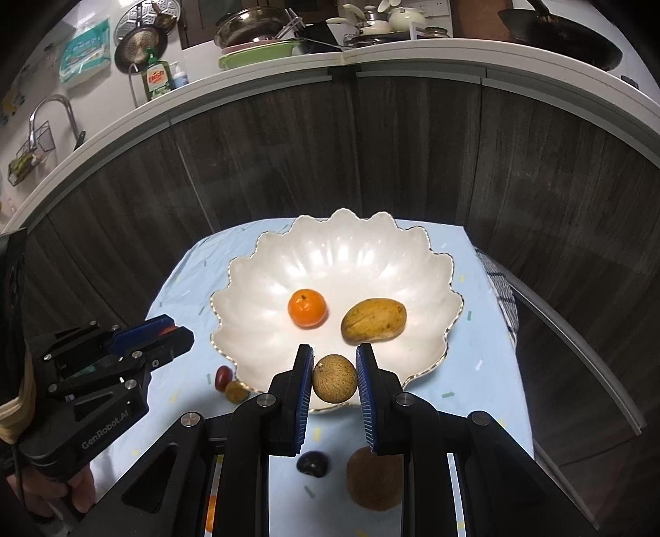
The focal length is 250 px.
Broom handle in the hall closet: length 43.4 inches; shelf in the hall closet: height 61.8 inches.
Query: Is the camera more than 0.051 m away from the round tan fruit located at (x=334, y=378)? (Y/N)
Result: Y
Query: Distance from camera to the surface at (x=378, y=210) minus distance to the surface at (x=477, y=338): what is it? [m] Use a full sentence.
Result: Seen from the camera, the surface at (x=378, y=210) lies further off than the surface at (x=477, y=338) by about 0.438 m.
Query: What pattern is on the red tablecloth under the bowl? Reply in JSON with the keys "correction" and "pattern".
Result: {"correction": "The tablecloth is light blue, not red", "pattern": "small scattered colored flecks"}
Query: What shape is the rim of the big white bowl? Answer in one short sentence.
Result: The bowl's rim is round with a wavy, scalloped edge.
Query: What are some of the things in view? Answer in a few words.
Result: White bowl, fruit, gripper, blue tablecloth, faucet, pans
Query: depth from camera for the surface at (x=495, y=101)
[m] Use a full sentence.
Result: From the viewpoint of this photo, the surface at (x=495, y=101) is 0.244 m away.
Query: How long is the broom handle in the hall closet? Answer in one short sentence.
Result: The broom handle is 43.4 inches long.
